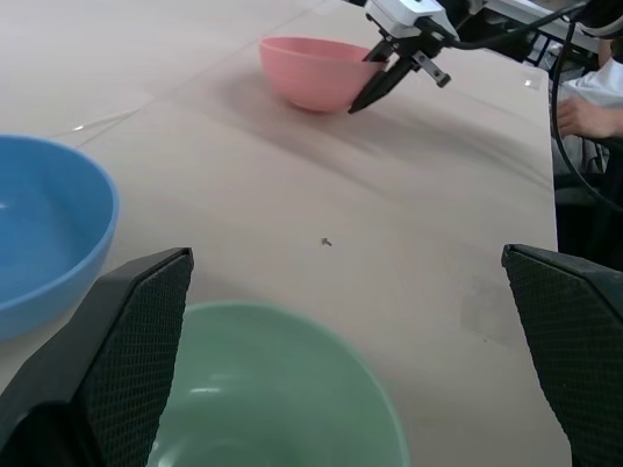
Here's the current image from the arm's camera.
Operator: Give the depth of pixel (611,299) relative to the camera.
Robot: 7.1 cm
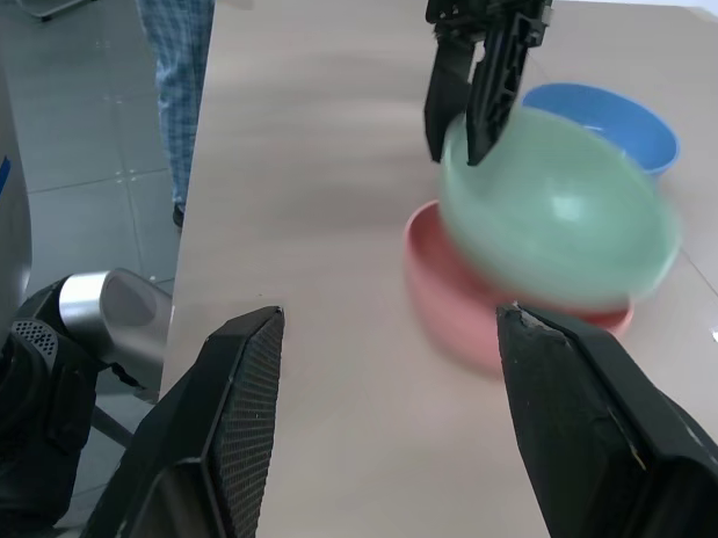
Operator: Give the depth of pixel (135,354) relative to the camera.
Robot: 41.9 cm
